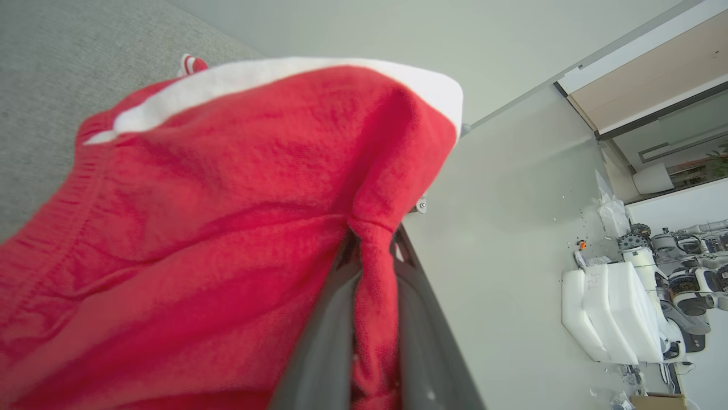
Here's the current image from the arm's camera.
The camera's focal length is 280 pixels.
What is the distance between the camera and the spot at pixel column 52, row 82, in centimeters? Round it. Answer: 14 centimeters
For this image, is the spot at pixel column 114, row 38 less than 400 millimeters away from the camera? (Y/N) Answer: Y
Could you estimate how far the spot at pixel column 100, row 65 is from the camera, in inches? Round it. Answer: 6 inches
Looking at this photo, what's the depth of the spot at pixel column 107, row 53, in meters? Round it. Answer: 0.16 meters
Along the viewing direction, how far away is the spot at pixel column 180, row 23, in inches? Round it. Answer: 8 inches
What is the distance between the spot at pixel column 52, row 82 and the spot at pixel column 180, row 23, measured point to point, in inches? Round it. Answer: 4 inches
